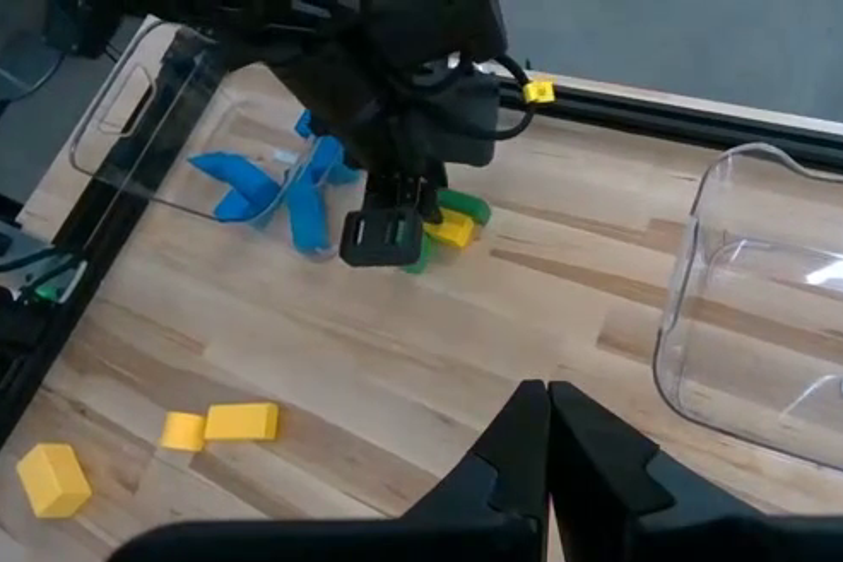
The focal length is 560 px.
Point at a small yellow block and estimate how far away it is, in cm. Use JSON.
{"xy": [50, 472], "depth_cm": 49.0}
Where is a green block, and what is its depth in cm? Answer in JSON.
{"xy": [457, 202], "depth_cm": 46.8}
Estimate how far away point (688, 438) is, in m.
0.382
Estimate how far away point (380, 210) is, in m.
0.380
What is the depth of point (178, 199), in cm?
59.7
